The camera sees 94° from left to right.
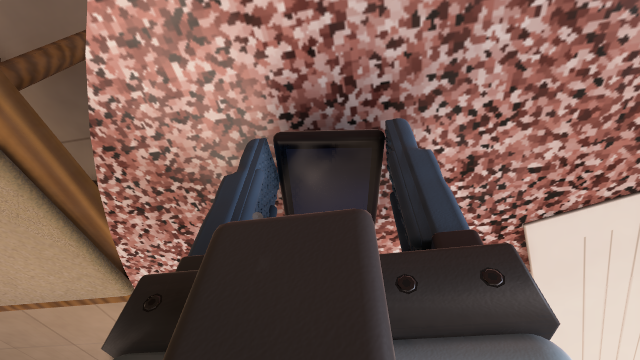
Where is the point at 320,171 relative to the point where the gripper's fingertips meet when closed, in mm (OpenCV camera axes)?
(-4, 10, -2)

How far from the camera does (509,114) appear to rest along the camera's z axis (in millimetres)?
167

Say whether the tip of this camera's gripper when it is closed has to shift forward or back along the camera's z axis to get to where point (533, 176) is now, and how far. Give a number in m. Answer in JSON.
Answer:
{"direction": "forward", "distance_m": 0.036}

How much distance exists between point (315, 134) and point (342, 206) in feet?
0.157

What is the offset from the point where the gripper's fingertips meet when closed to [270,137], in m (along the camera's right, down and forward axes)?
(-0.034, -0.011, 0.023)

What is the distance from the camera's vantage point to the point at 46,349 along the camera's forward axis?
2.195 metres

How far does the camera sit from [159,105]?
6.68 inches

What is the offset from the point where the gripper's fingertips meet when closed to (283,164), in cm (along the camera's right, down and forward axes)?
(-2.3, 0.7, -0.4)

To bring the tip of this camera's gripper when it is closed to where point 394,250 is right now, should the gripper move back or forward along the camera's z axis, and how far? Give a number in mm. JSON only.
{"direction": "forward", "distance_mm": 85}

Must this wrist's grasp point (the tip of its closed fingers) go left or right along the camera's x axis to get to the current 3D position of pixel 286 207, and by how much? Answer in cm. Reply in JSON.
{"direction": "left", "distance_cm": 2.4}

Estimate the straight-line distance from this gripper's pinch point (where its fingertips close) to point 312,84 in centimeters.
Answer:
3.7

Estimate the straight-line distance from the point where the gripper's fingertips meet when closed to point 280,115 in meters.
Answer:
0.037

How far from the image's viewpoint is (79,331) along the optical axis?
199.9 cm

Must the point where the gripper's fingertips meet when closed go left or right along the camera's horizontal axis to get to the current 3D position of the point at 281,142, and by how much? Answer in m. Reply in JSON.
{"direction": "left", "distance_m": 0.023}

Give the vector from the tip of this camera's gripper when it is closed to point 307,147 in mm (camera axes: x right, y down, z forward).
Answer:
(-11, -1, -11)

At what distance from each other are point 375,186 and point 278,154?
54 millimetres

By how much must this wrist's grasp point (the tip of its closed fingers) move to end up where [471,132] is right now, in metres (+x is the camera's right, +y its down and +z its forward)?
(0.083, -0.013, 0.017)

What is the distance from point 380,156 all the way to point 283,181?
5.2 centimetres

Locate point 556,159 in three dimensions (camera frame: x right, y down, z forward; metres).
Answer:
(0.145, -0.013, 0.185)

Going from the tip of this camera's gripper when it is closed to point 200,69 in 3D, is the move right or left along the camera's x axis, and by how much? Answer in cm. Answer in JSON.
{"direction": "left", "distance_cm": 6.6}
